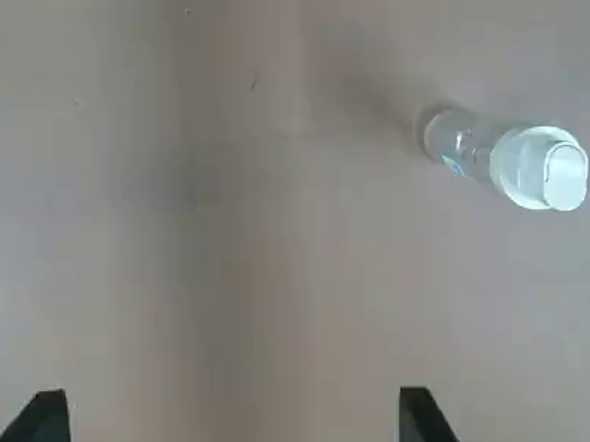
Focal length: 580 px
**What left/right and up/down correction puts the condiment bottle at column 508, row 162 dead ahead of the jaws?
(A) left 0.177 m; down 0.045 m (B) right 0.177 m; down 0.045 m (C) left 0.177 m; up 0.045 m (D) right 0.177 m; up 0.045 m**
D

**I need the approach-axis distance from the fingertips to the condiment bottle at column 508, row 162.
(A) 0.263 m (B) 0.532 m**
A

